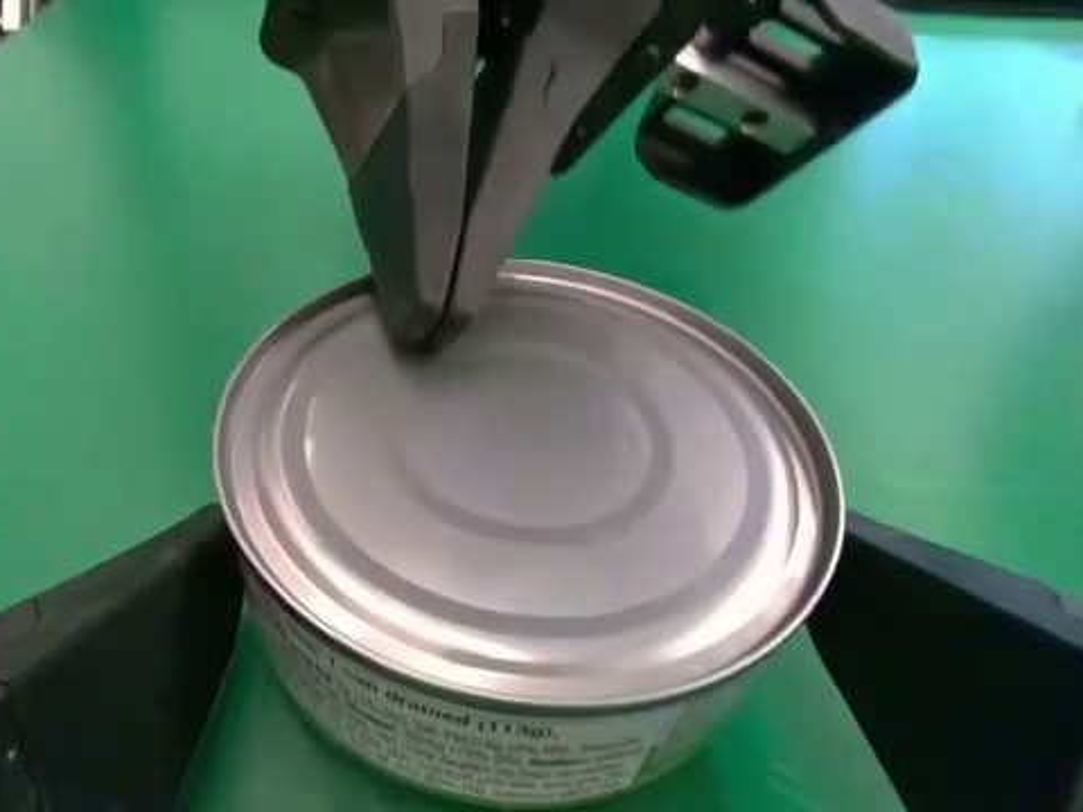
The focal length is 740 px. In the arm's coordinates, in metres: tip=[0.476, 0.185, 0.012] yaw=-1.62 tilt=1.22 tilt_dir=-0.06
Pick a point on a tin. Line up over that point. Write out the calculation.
Tin: at (524, 488)
Spot straight below the gripper: (522, 534)
Gap right in the image: about -0.001 m
Gap up in the image: about -0.003 m
Image right, in the arm's axes = (cos(yaw), sin(yaw)) = (cos(-1.62), sin(-1.62)) = (-0.049, -0.999)
Image up, in the arm's axes = (-sin(yaw), cos(yaw)) = (0.999, -0.049)
Move = gap right * image right + gap up * image up = -0.001 * (-0.049, -0.999) + (-0.003) * (0.999, -0.049) = (-0.003, 0.001) m
Goal = tip + move = (0.476, 0.185) + (-0.003, 0.001) = (0.473, 0.186) m
Distance to move = sqrt((-0.003)^2 + 0.001^2) = 0.003 m
Lined up before the move (within 0.02 m)? 0.003 < 0.02, so yes
